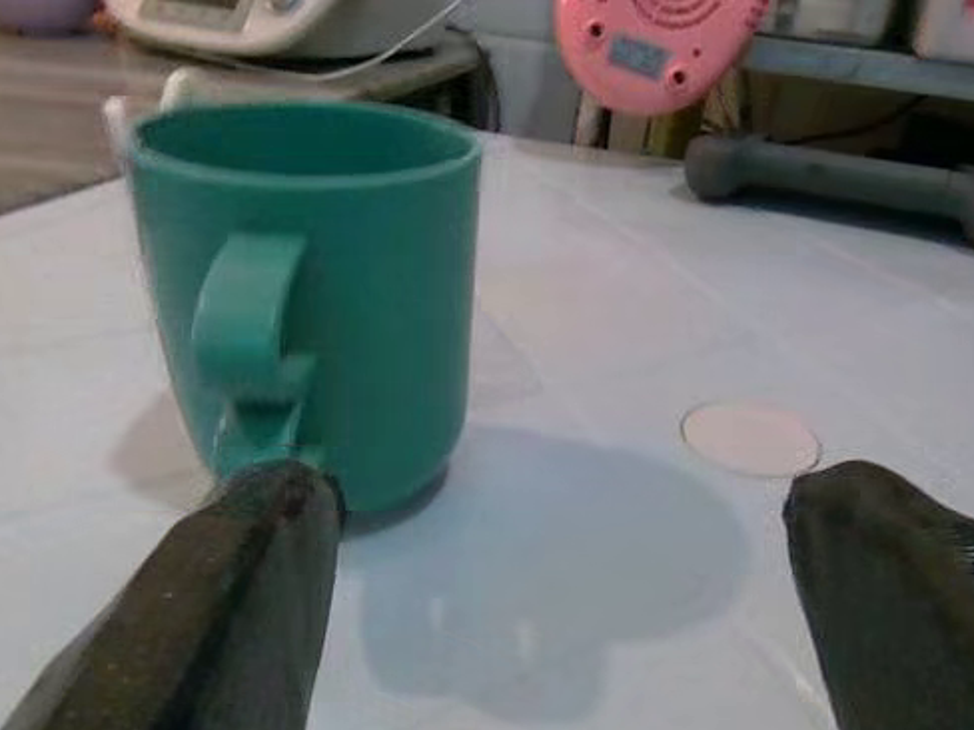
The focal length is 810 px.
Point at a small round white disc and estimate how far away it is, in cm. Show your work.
Position in the image: (749, 433)
Edges: (679, 429), (819, 447)
Size in pixels = √((819 − 679)² + (447 − 429)²) = 141 px
True size ≈ 4.9 cm
Distance = focal length × true size / size in pixels = 810 × 4.9 / 141 = 28.1 cm
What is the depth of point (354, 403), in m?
0.186
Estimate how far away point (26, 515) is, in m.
0.217
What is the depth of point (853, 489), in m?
0.090
